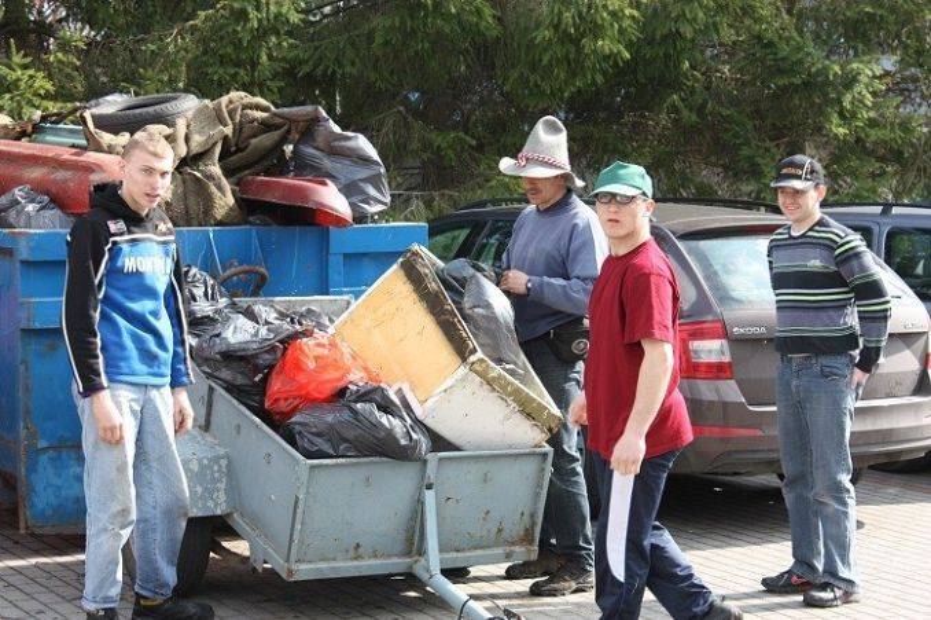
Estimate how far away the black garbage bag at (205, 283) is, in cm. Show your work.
Endpoints: (185, 294), (227, 294)
Physical size: about 19.3 cm
Size in the image = 227 - 185 = 42 px
Focal length: about 2490 px
Distance = focal length * physical size / size in the image = 2490 * 19.3 / 42 = 1144.2 cm
